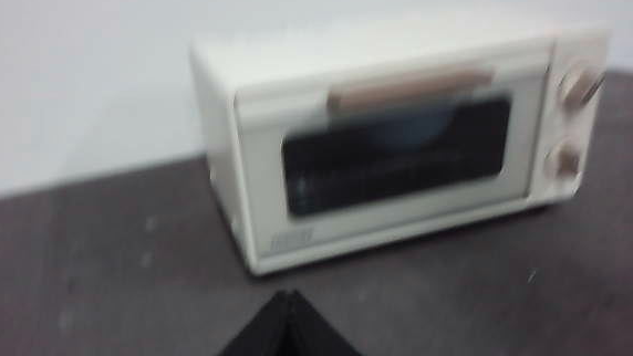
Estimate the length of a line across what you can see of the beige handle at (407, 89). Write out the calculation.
Physical size ≈ 14.5 cm
Edges: (328, 102), (491, 77)
Size in the image = √((491 - 328)² + (102 - 77)²) = 165 px
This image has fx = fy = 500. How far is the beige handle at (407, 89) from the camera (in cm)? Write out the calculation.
Distance = focal length × physical size / size in the image = 500 × 14.5 / 165 = 43.9 cm
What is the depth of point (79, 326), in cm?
47.2
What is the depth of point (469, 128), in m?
0.459
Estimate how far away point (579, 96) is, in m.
0.466
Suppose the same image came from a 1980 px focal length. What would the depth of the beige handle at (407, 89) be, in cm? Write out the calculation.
Distance = focal length × physical size / size in the image = 1980 × 14.5 / 165 = 174.0 cm
